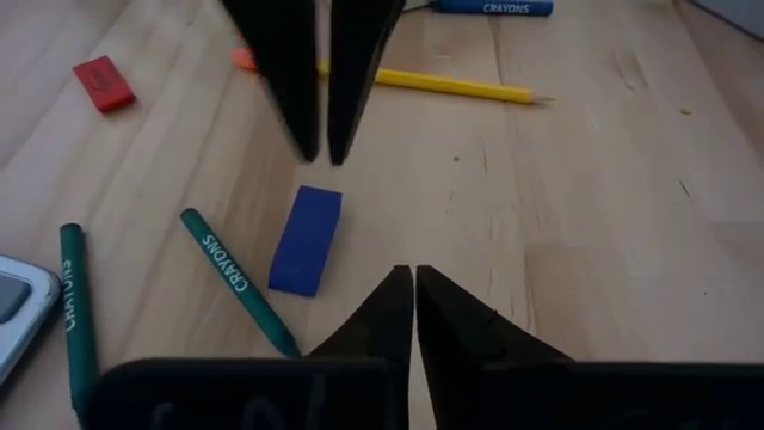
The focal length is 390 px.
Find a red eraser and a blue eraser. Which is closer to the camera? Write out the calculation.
Red eraser: at (104, 83), depth ≈ 21.7 cm
Blue eraser: at (303, 239), depth ≈ 16.7 cm
Depths: 16.7 < 21.7
Answer: blue eraser
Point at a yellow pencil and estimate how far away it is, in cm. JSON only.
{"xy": [442, 83], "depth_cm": 22.5}
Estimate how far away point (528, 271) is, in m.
0.171
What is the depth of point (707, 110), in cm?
22.7
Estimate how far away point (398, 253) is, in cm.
17.3
